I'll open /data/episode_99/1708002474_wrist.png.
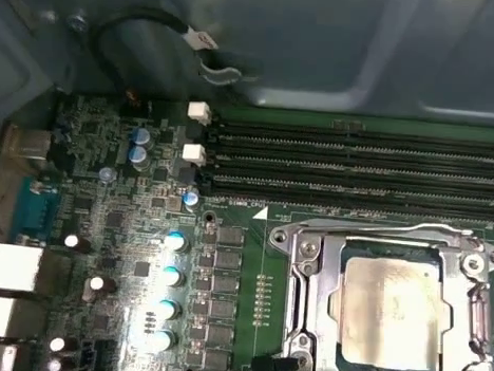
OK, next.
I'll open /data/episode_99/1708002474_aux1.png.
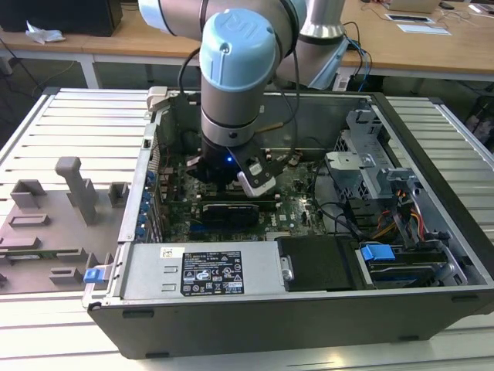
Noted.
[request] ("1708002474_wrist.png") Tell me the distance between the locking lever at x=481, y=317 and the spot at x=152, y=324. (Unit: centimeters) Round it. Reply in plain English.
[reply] Roughly 14 cm in a straight line.
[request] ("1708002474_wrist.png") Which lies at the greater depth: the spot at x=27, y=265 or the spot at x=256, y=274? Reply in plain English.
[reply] The spot at x=256, y=274 is more distant.
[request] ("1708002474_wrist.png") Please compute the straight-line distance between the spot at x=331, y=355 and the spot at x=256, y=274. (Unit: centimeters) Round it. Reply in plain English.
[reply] About 4 cm, straight-line.
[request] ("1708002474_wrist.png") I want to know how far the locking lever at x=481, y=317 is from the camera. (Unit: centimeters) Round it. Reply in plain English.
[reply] About 17 cm.
